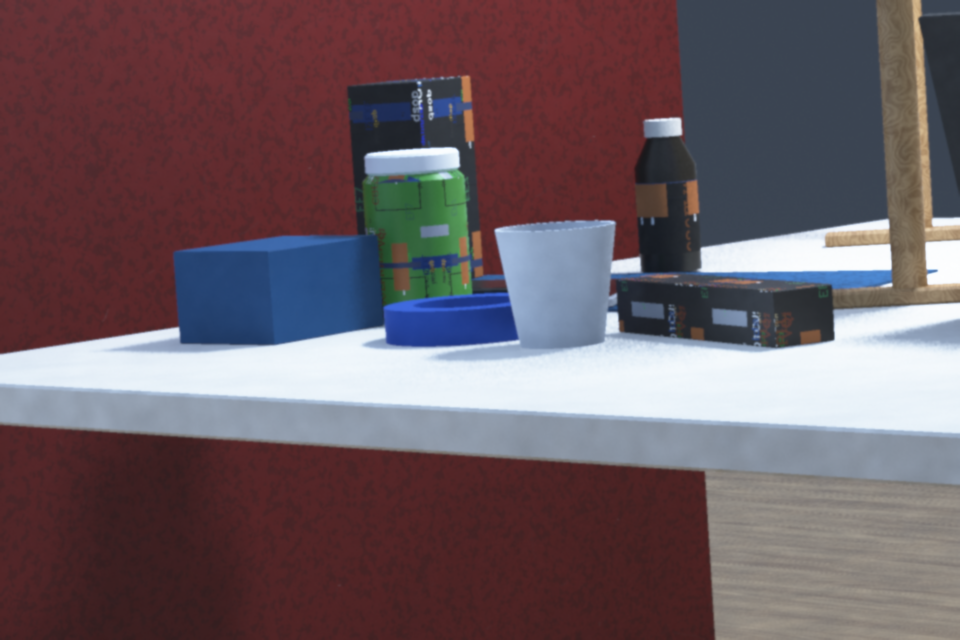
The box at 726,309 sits 209 cm from the camera.
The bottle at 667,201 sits 262 cm from the camera.
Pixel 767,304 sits 204 cm from the camera.
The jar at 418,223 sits 234 cm from the camera.
